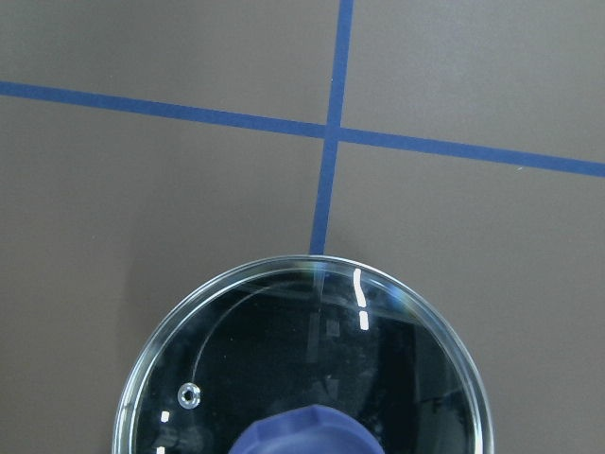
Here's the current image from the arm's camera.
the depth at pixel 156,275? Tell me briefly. The scene depth at pixel 156,275 is 30.0 cm.
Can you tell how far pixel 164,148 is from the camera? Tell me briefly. The distance from the camera to pixel 164,148 is 30.9 cm.
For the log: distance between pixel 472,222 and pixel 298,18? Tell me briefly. distance from pixel 472,222 to pixel 298,18 is roughly 19.3 cm
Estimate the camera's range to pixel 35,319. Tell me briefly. Measured from the camera, pixel 35,319 is 29.7 cm away.
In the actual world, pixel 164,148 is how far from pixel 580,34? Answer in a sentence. A string stretched from pixel 164,148 to pixel 580,34 would measure 31.4 cm.
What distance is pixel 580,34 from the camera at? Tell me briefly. The camera sees pixel 580,34 at a depth of 32.1 cm.
